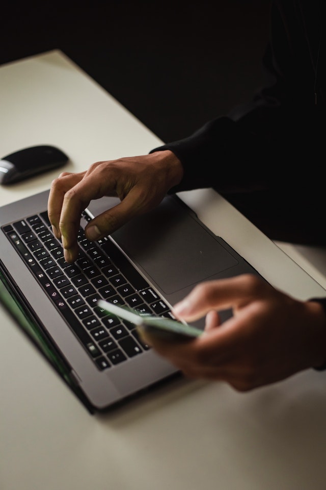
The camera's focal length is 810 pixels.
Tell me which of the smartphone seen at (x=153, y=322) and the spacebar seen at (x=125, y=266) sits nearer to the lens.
The smartphone.
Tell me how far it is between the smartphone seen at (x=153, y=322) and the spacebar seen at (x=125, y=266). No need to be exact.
0.24 m.
